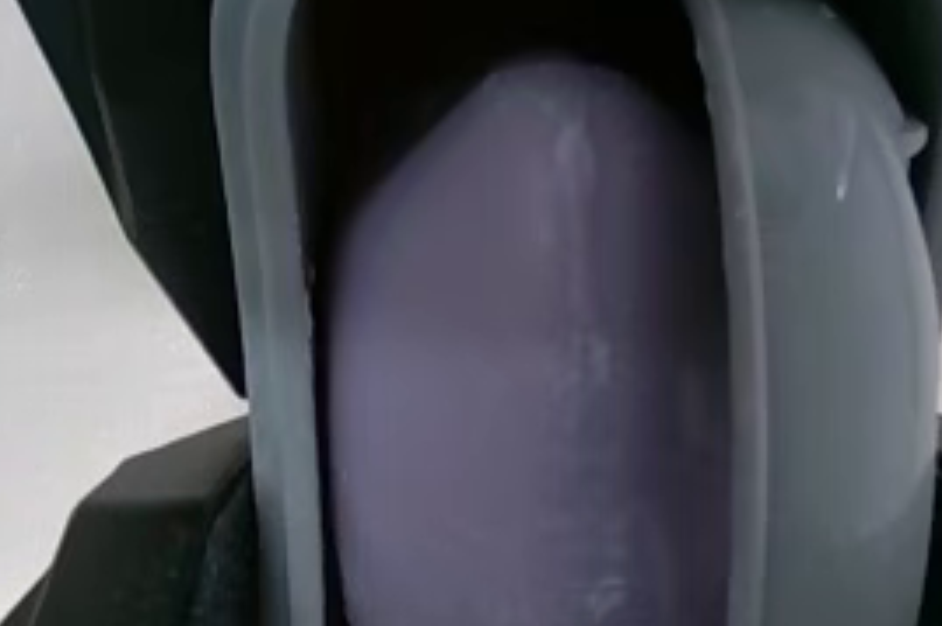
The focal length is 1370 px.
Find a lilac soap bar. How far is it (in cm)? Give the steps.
Location: (523, 344)
Opposite edges: (330, 458), (729, 445)
Span in the image = sqrt((729 - 330)^2 + (458 - 445)^2) = 399 px
Actual span: about 2.1 cm
Depth = focal length * actual span / span in the image = 1370 * 2.1 / 399 = 7.2 cm
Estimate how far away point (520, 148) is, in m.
0.068
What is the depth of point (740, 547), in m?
0.066
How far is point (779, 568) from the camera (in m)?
0.066
